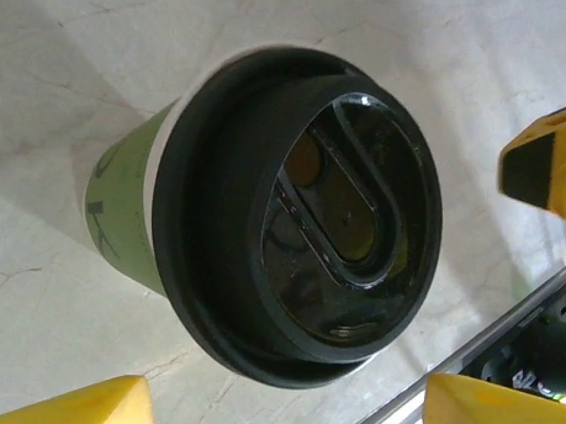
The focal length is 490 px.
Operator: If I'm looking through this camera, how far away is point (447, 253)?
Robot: 36.4 centimetres
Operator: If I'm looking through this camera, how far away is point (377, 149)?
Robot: 13.1 centimetres
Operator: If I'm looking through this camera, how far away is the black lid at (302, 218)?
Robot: 11.5 centimetres
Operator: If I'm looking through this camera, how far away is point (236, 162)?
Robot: 10.8 centimetres
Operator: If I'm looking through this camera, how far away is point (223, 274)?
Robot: 10.8 centimetres
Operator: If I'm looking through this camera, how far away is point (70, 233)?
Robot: 20.0 centimetres
